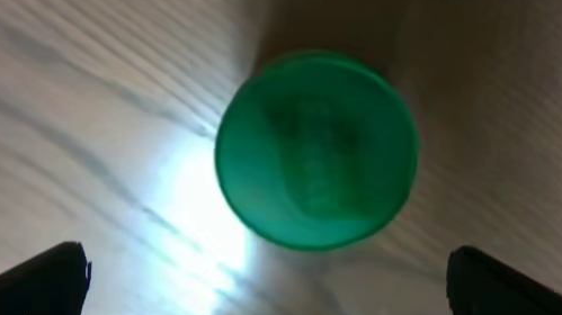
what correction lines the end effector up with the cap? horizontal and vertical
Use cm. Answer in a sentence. It needs 1.6 cm right and 1.9 cm up.
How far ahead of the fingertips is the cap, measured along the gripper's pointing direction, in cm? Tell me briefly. About 2.9 cm along the axis.
